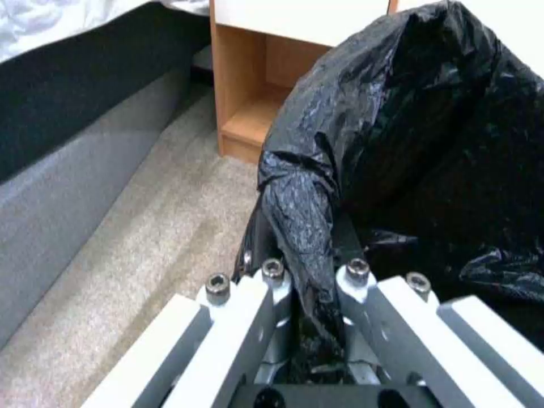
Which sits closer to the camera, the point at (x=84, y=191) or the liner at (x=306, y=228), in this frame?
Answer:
The liner at (x=306, y=228) sits closer.
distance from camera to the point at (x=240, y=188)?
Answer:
That's 71.1 cm.
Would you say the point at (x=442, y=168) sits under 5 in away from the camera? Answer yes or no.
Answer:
no
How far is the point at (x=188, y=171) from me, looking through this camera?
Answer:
About 74.4 cm from the camera.
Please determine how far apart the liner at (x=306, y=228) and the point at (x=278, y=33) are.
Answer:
It's about 54.6 cm.
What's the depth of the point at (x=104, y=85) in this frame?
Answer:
I'd estimate 52.1 cm.
